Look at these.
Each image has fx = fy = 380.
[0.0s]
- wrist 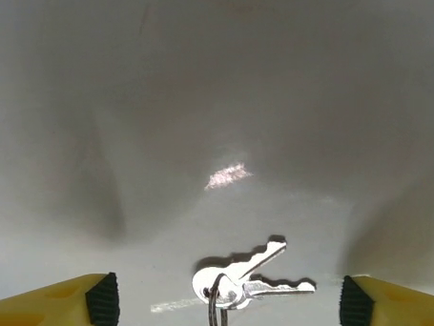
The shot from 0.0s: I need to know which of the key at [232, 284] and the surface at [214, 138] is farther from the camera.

The key at [232, 284].

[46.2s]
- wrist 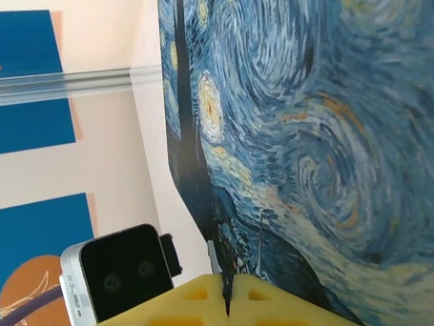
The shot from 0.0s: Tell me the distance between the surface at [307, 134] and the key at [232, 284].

5.0 centimeters

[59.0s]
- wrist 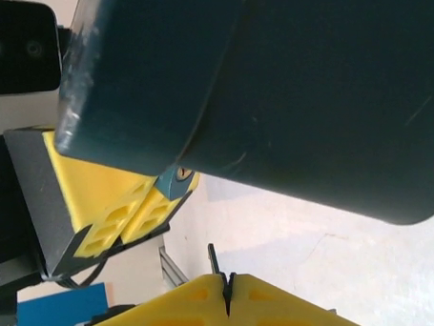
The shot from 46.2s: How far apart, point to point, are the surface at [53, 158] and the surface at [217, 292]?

Roughly 77.5 centimeters in a straight line.

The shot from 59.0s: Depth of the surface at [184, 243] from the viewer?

Roughly 58.2 centimeters.

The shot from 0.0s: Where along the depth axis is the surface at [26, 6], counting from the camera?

7.4 centimeters.

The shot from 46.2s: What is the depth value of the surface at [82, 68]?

Around 76.9 centimeters.

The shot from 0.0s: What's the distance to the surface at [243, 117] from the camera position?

Maybe 7.8 centimeters.

